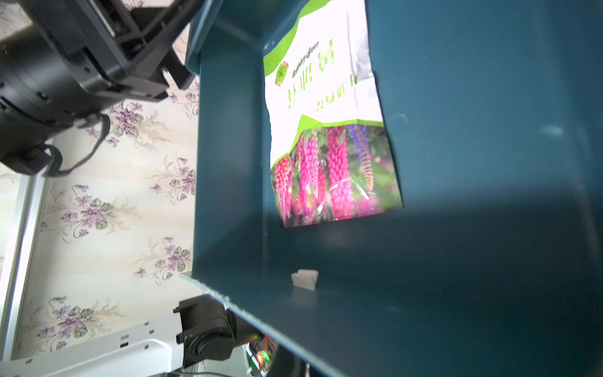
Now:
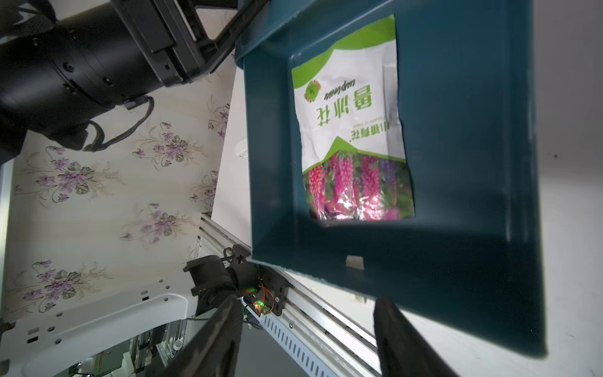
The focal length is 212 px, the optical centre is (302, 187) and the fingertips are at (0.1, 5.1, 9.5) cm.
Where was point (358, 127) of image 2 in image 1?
[323, 94]
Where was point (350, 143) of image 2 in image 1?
[314, 118]
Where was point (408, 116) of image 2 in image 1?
[384, 64]
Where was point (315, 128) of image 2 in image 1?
[283, 114]
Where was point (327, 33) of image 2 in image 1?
[295, 7]
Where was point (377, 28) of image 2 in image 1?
out of view
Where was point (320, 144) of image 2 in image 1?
[287, 130]
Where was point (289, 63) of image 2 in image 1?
[262, 56]
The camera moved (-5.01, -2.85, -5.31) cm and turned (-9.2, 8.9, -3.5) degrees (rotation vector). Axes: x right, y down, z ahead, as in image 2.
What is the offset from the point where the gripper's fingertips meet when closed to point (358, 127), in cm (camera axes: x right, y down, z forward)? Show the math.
In image 1: (323, 94)
Lens distortion: small
Without the rotation = (323, 94) rotated by (9.2, -8.9, 3.5) degrees = (298, 51)
Disparity in y = 51 - 127 = -76 px
Pixels from centre = 51 - 187 = -136 px
Depth = (focal length * move down - pixels from centre * move ahead) / disparity = (212 * (-2.85) - (-136) * (-5.31)) / (-76) = (-604.2 - 722.16) / (-76) = -1326.36 / (-76) = 17.5 cm
Right of the camera ~ 4.7 cm
Down from the camera ~ -4.6 cm
Offset = (right, down, depth) - fingertips = (4.7, -4.6, 17.5) - (0.1, 5.1, 9.5) = (4.6, -9.7, 8.0) cm
Between the fingers? no
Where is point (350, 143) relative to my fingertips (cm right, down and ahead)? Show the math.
In image 1: (314, 118)
Lens distortion: small
Without the rotation = (314, 118) rotated by (9.2, -8.9, 3.5) degrees = (286, 78)
Disparity in y = 78 - 143 = -65 px
Pixels from centre = 78 - 187 = -109 px
Depth = (focal length * move down - pixels from centre * move ahead) / disparity = (212 * (-2.85) - (-109) * (-5.31)) / (-65) = (-604.2 - 578.79) / (-65) = -1182.99 / (-65) = 18.2 cm
Right of the camera ~ 4.1 cm
Down from the camera ~ -3.5 cm
Offset = (right, down, depth) - fingertips = (4.1, -3.5, 18.2) - (0.1, 5.1, 9.5) = (4.0, -8.6, 8.7) cm
Between the fingers? no
